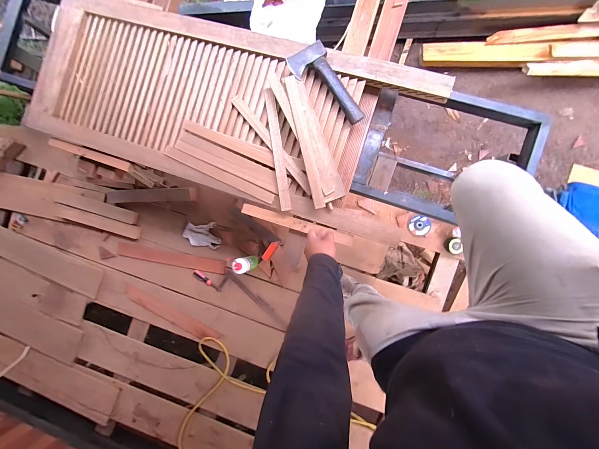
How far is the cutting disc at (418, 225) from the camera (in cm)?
118.1
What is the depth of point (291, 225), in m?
0.798
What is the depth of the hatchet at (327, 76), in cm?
76.4
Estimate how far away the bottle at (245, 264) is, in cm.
118.1
